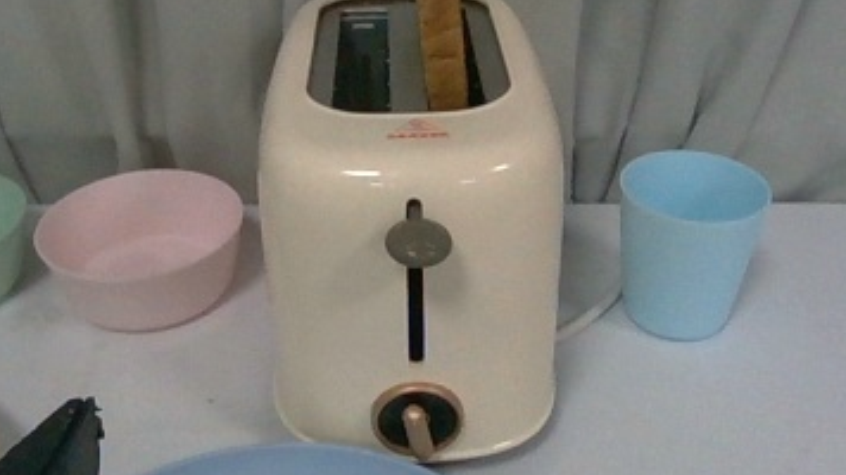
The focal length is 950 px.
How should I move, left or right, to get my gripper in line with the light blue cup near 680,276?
To center on the light blue cup near 680,276, the arm must translate right.
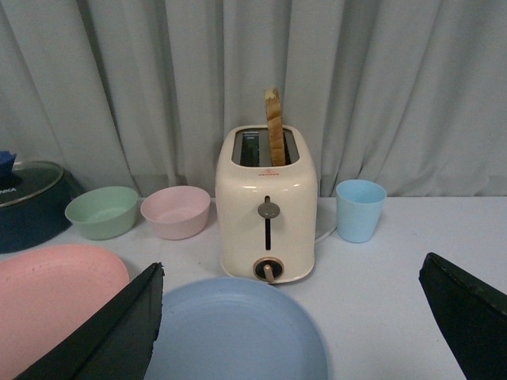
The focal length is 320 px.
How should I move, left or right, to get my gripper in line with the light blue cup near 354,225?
To center on the light blue cup near 354,225, the arm must translate right.
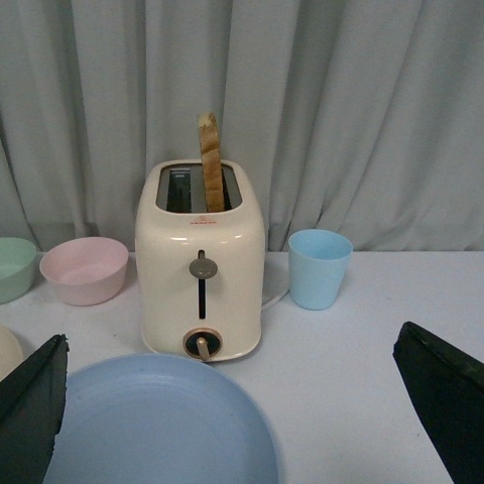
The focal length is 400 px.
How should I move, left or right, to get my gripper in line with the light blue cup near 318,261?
To center on the light blue cup near 318,261, the arm must translate right.
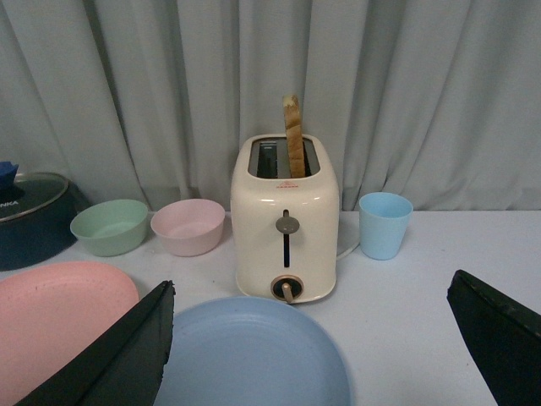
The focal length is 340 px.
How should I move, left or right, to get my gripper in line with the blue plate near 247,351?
To center on the blue plate near 247,351, the arm must translate left.
